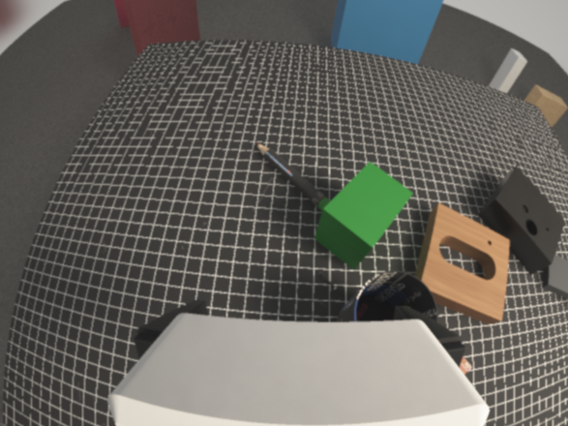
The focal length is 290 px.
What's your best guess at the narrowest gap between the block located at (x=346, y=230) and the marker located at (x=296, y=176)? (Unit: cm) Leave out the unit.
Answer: 0.7
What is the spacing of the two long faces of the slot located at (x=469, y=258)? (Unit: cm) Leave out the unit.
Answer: 3.6
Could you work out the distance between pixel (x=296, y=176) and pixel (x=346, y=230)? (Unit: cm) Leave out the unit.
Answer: 11.0
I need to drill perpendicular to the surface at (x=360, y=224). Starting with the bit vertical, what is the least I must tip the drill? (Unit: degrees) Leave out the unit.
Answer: 0
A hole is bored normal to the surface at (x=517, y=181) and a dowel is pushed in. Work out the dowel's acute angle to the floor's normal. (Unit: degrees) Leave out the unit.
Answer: 0
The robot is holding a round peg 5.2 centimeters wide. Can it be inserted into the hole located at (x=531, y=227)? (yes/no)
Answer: No
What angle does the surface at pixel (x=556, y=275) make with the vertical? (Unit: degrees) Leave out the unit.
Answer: 82
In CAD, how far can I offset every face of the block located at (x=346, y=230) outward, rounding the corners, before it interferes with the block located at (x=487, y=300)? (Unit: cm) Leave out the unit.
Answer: 4.6
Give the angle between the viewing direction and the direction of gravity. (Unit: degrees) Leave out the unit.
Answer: 29
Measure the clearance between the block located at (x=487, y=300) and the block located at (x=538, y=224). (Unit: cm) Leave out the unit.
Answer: 1.3
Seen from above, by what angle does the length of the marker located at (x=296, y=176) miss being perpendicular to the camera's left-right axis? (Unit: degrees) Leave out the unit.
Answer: 46
